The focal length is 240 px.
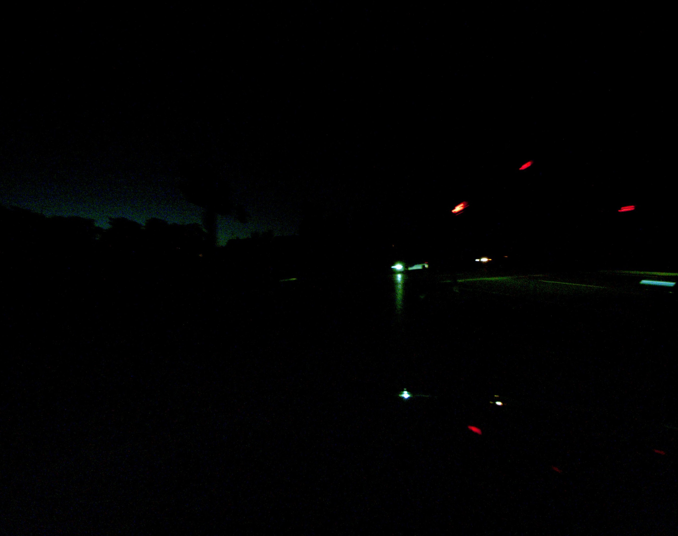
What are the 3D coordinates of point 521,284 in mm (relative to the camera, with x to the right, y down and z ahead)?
(9317, 722, 12226)

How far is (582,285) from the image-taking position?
10884 millimetres

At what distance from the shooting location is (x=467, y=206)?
47.8m

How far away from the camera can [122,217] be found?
40417 mm

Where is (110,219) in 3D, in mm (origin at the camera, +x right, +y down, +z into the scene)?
(-36235, -8081, 37526)

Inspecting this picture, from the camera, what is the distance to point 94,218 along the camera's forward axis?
135 ft

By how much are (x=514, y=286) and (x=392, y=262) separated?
28.7m

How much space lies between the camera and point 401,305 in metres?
8.83

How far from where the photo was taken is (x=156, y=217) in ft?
207

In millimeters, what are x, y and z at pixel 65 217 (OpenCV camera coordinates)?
(-46107, -8926, 39990)

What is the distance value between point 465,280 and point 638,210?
9.42 metres

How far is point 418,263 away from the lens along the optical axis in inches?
1056

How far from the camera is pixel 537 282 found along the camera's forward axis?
12.6 meters

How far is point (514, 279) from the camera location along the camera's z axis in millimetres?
14357
